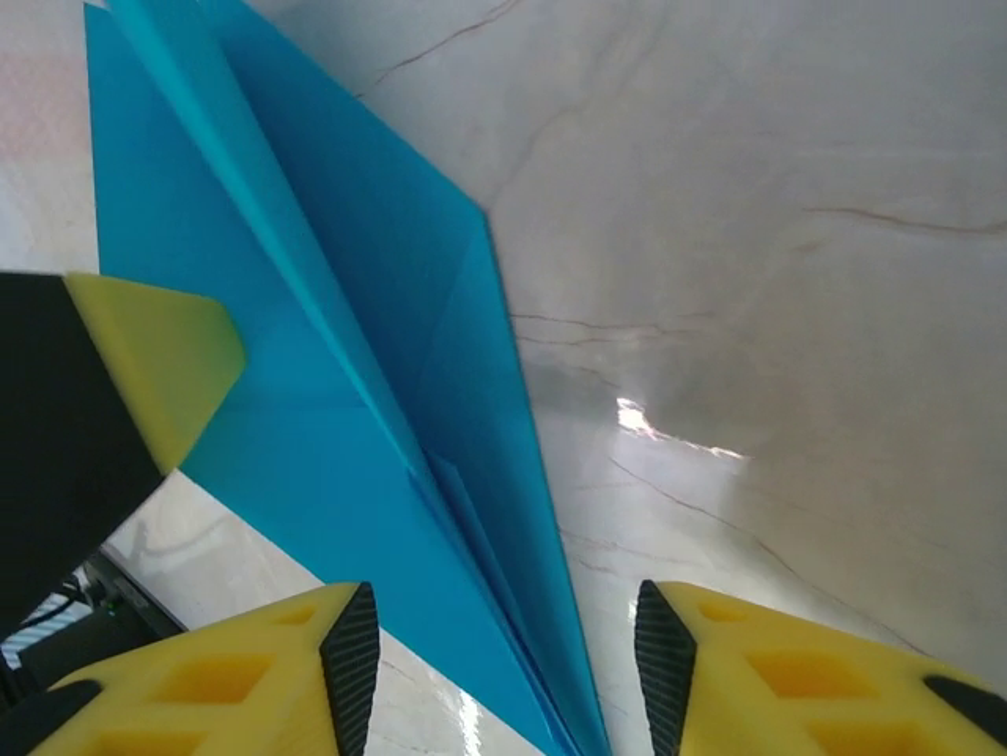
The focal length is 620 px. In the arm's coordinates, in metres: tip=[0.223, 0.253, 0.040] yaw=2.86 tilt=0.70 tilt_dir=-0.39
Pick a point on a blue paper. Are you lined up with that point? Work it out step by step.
Blue paper: at (463, 563)
Spot straight below the gripper: (613, 517)
Error right in the image ~ -0.034 m
Error up in the image ~ -0.026 m
Image right, in the arm's axes = (cos(yaw), sin(yaw)) = (cos(2.86), sin(2.86)) = (-0.961, 0.278)
Image up, in the arm's axes = (-sin(yaw), cos(yaw)) = (-0.278, -0.961)
Move = error right * image right + error up * image up = -0.034 * (-0.961, 0.278) + (-0.026) * (-0.278, -0.961) = (0.040, 0.016) m
New position = tip + move = (0.223, 0.253) + (0.040, 0.016) = (0.263, 0.269) m
Length of the move = sqrt(0.040**2 + 0.016**2) = 0.043 m
Lined up (within 0.02 m)? 0.043 >= 0.02, so no
